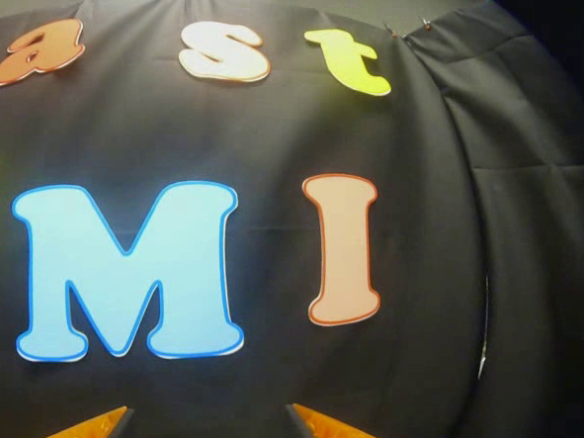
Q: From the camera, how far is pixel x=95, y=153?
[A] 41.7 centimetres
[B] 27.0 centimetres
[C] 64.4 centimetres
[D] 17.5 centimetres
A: [A] 41.7 centimetres
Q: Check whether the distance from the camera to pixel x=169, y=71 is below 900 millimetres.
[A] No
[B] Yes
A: [B] Yes
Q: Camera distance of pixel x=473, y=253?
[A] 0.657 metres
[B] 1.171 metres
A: [A] 0.657 metres
